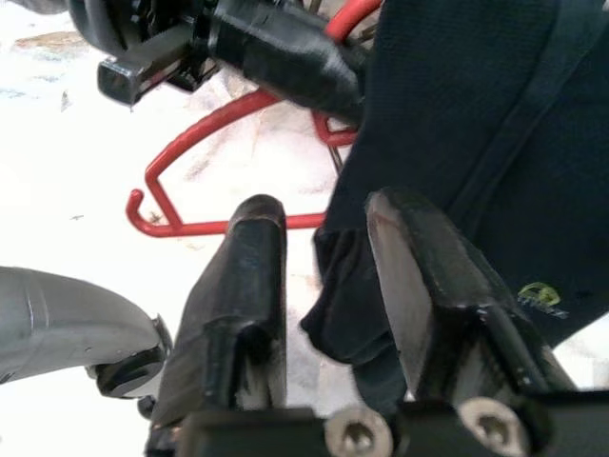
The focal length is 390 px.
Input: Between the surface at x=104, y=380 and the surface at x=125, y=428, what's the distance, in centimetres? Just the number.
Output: 37.2
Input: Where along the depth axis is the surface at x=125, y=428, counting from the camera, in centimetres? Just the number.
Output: 71.2
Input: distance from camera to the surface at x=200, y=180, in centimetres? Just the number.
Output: 95.6
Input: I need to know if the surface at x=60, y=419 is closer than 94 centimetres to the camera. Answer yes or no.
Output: Yes.
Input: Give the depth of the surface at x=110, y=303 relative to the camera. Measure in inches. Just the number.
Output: 15.0
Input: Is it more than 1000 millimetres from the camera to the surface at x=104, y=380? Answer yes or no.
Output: No.
